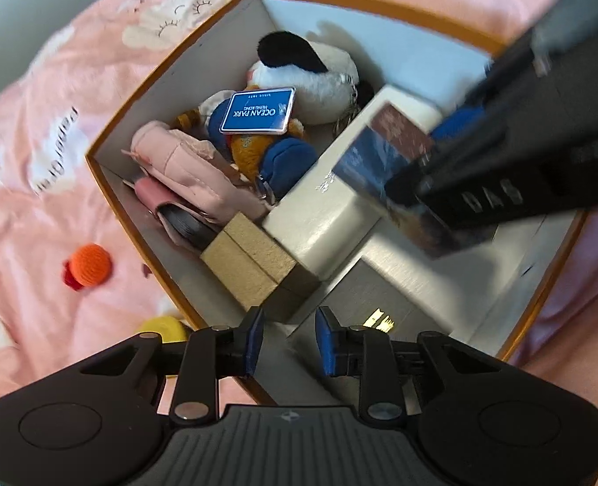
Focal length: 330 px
Q1. How far are the orange crocheted ball at column 90, row 263 and the black-and-white plush at column 315, row 74 from each other?
A) 0.251 m B) 0.373 m
A1. A

Q2. Guess how far the orange crocheted ball at column 90, row 263 is from the lens.
A) 0.259 m B) 2.733 m C) 1.246 m D) 0.568 m
A2. A

Q3. depth of the blue OCEAN PARK tag at column 257, row 112
A) 0.351 m B) 0.143 m C) 0.224 m
A3. C

Q4. what is distance of the black-and-white plush at column 315, row 74 to the camera
A) 0.308 m B) 0.099 m C) 0.211 m D) 0.144 m
A4. C

Q5. which one closer to camera, the tan kraft box at column 252, row 263 or the spot at column 87, row 135?
A) the tan kraft box at column 252, row 263 B) the spot at column 87, row 135
A5. A

Q6. farther from camera: the spot at column 46, row 425 or the pink pouch at column 187, row 172?
A) the spot at column 46, row 425 B) the pink pouch at column 187, row 172
A6. B

